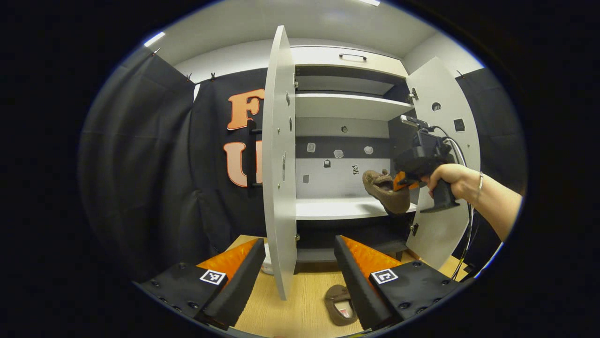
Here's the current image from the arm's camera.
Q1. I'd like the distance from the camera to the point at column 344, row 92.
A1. 68.1 cm

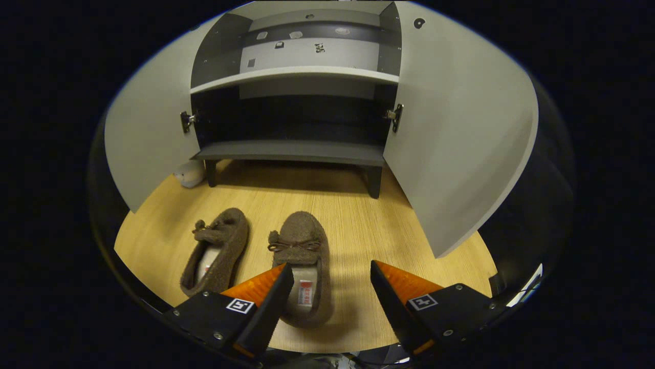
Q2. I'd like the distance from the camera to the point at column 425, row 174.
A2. 20.1 cm

